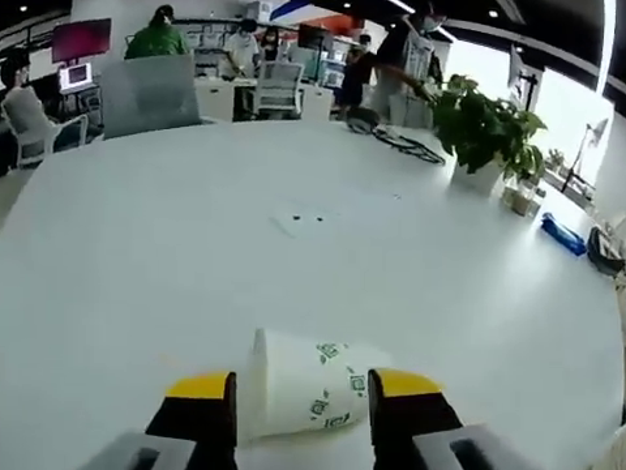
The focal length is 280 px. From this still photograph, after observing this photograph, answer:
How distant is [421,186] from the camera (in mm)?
600

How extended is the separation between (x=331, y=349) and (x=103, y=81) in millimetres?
1313

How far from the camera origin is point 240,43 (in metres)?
3.16

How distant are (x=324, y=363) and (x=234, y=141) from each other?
622 mm

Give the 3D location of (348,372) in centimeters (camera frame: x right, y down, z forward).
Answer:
(2.2, 8.0, 14.5)

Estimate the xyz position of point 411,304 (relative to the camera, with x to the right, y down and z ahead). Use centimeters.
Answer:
(10.8, 7.5, 28.1)

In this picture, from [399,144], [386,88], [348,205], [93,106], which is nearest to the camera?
[348,205]

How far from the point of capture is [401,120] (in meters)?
1.33

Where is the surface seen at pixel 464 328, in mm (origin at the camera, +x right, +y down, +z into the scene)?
(170, 102, 261)

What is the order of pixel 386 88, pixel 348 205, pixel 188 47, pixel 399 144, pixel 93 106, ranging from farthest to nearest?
pixel 93 106 → pixel 188 47 → pixel 386 88 → pixel 399 144 → pixel 348 205

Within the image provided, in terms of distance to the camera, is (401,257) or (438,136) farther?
(438,136)

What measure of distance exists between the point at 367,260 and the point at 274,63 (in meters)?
2.69

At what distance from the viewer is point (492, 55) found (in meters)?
3.73

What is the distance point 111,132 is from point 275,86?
200.9 cm

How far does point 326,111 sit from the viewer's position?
9.826 feet

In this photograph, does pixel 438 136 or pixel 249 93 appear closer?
pixel 438 136

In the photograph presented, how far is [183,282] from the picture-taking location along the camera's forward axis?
25.3cm

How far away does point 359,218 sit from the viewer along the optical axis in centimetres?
41.5

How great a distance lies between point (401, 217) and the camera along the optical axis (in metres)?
0.45

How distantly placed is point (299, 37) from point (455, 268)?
399.2 cm

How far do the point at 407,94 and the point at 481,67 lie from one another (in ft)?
15.66

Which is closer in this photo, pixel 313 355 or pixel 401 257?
pixel 313 355

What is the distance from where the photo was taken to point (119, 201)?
1.159ft
